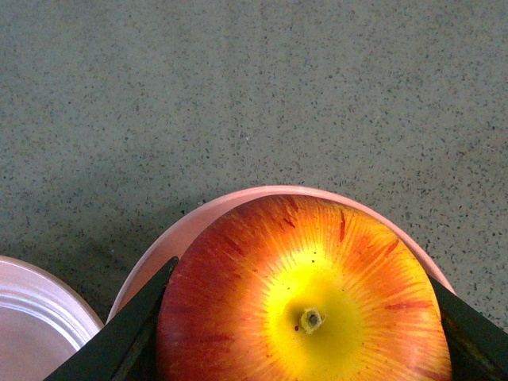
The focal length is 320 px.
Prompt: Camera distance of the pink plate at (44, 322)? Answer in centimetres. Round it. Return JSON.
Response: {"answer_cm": 15}

